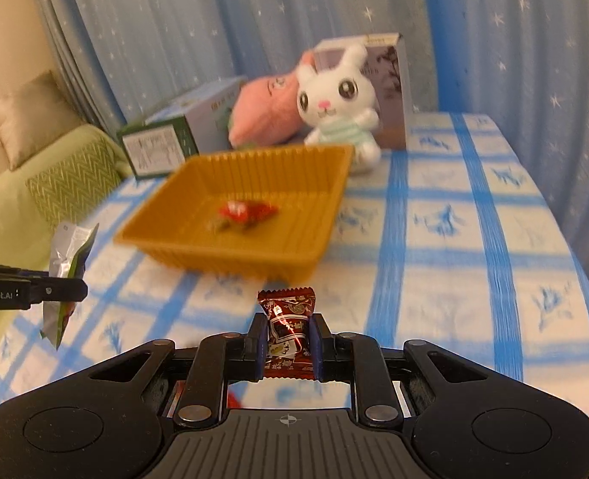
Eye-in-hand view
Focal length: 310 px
**Question:** Taking depth into account, what's the distance between the spot at pixel <359, 83> and the spot at pixel <531, 313>?
**Answer:** 35.2 centimetres

**Question:** Give the depth of the spot at pixel <417, 177> relative to the camera.
**Answer:** 42.8 centimetres

**Question:** Do you think the spot at pixel <359, 83> or the spot at pixel <53, 65> is closer to the camera?
**Answer:** the spot at pixel <359, 83>

**Question:** depth from camera for the spot at pixel <544, 242>
**Answer:** 28.6 centimetres

